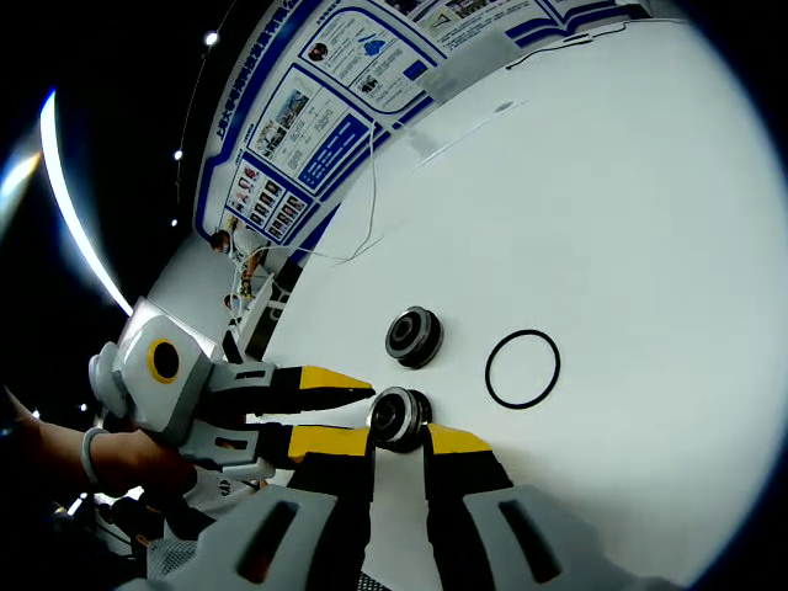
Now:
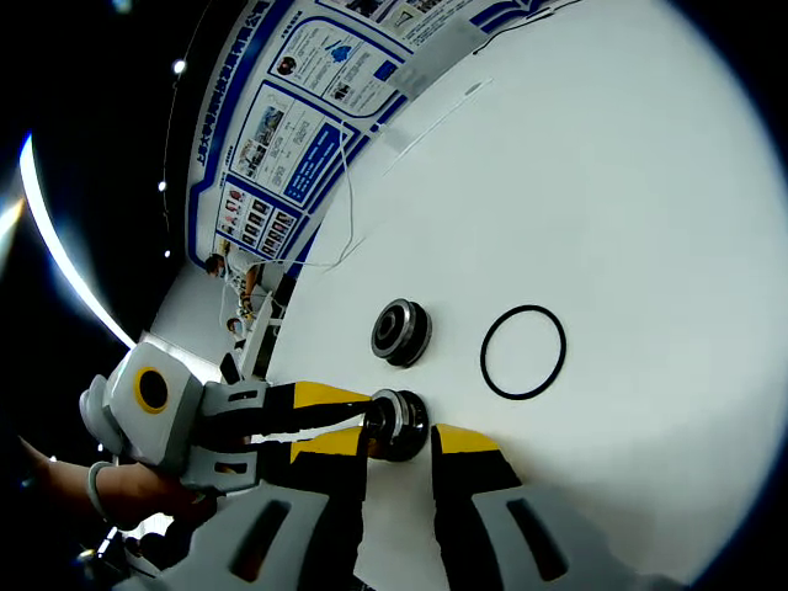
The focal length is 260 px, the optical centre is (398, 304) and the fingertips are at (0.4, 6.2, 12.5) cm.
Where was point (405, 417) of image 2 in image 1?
[413, 414]
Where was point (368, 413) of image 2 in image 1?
[378, 407]
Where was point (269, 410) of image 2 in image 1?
[274, 389]
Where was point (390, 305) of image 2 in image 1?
[408, 311]
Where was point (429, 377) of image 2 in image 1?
[437, 380]
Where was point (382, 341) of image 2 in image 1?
[397, 343]
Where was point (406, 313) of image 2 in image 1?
[423, 320]
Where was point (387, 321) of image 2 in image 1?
[403, 326]
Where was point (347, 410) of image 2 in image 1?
[348, 395]
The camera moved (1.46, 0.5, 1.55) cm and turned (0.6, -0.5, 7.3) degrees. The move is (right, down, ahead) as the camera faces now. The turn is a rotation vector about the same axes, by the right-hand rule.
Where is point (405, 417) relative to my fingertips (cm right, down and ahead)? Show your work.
Same point in image 1: (413, 414)
Lens distortion: too large to triangulate
Estimated depth ≈ 12.4 cm
Right of the camera ≈ 0.3 cm
Down from the camera ≈ 5.7 cm
Offset = (right, down, depth) − fingertips = (0.3, 5.7, 12.4) − (0.4, 6.2, 12.5) = (-0.1, -0.5, -0.1) cm
Between the fingers? yes
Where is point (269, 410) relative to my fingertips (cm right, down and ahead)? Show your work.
Same point in image 1: (274, 389)
Lens distortion: too large to triangulate
Estimated depth ≈ 13.4 cm
Right of the camera ≈ -7.8 cm
Down from the camera ≈ 6.4 cm
Offset = (right, down, depth) − fingertips = (-7.8, 6.4, 13.4) − (0.4, 6.2, 12.5) = (-8.2, 0.2, 0.9) cm
Between the fingers? no
